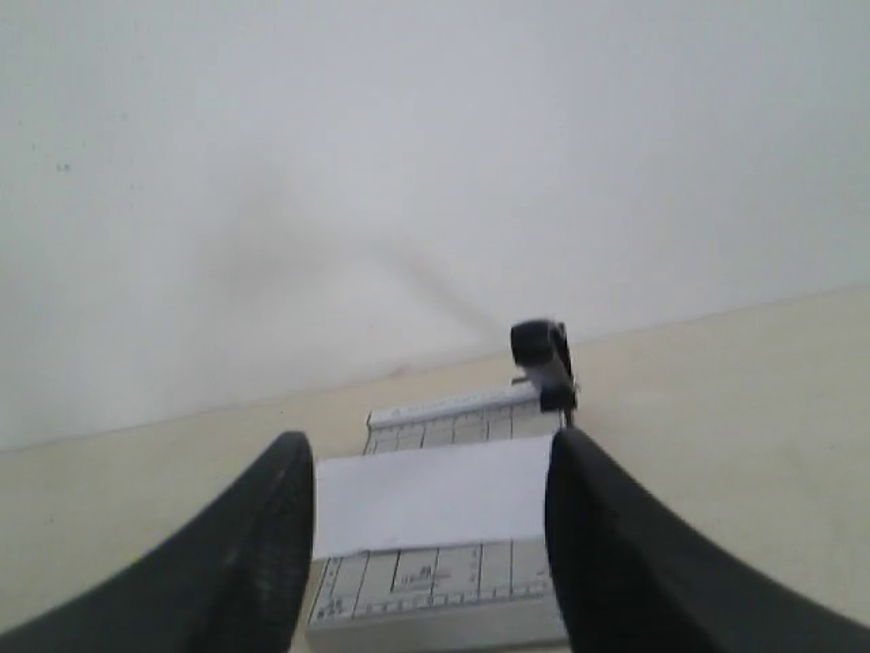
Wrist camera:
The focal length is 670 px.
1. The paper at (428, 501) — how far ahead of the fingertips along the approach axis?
approximately 318 millimeters
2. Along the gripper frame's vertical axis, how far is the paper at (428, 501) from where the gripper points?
248 millimeters down
